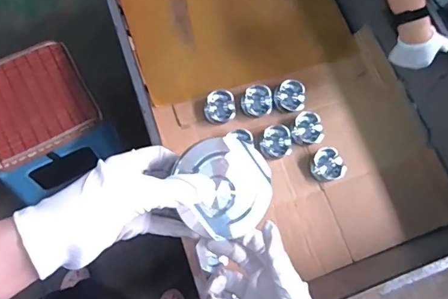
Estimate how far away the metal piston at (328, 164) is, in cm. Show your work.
Endpoints: (309, 167), (346, 167)
Real span ≈ 9.9 cm
Span in pixels = 346 - 309 = 37 px
Focal length ≈ 400 px
Depth = focal length × real span / span in pixels = 400 × 9.9 / 37 = 107.0 cm
